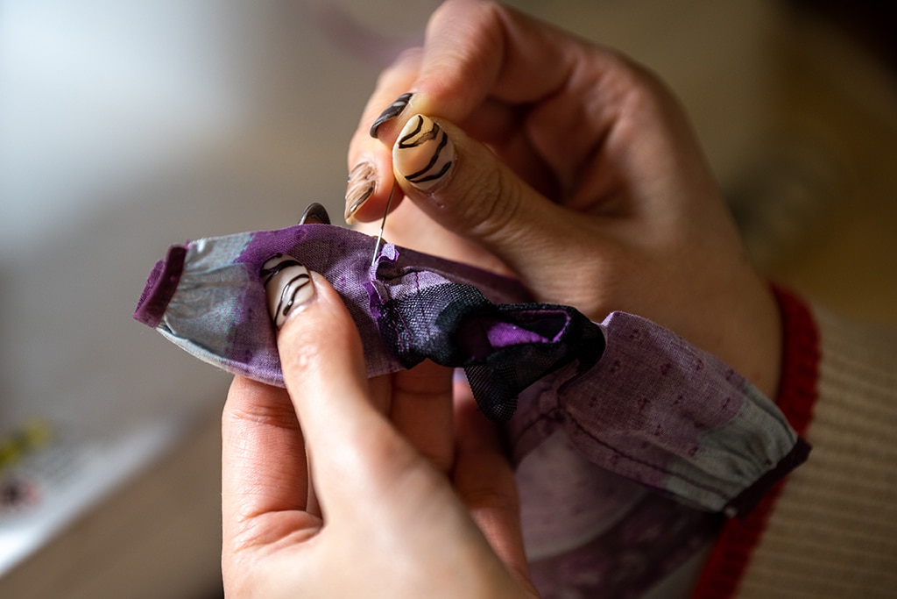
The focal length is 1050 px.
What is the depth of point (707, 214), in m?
0.308
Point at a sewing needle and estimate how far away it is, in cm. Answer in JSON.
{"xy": [383, 225], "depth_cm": 24.9}
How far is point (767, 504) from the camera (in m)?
0.307
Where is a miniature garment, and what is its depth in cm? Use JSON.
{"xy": [500, 360], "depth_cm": 22.8}
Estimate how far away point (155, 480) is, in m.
0.350
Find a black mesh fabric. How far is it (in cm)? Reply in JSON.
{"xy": [476, 345], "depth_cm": 22.9}
